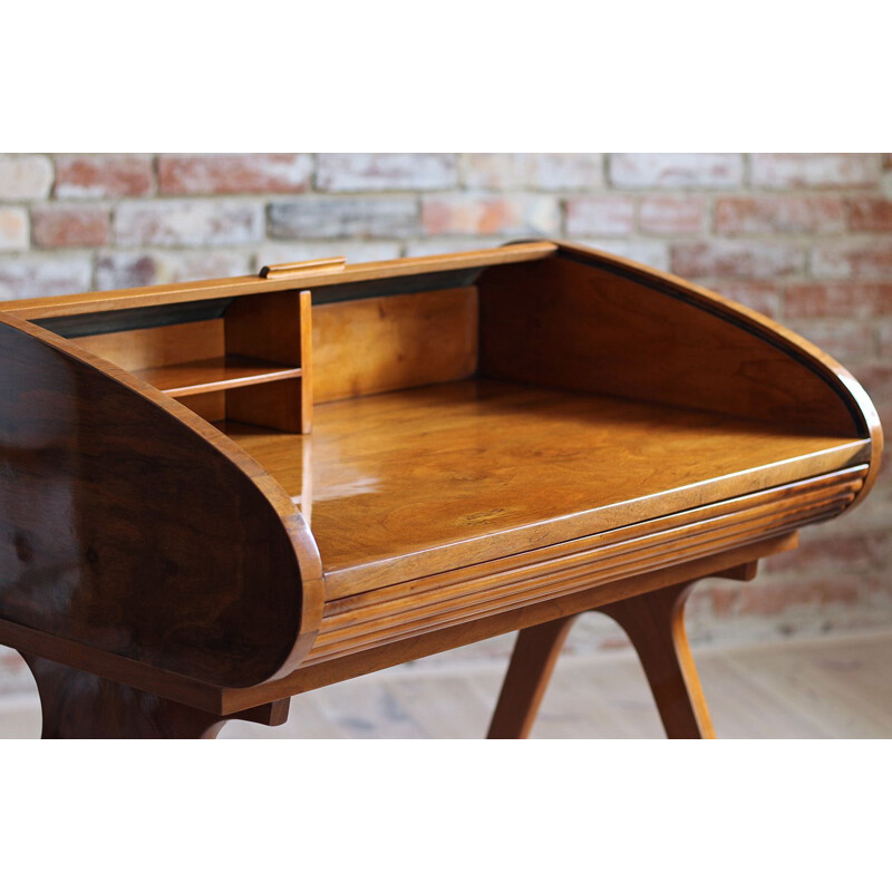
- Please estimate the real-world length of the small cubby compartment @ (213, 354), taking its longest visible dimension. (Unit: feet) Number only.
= 1.1
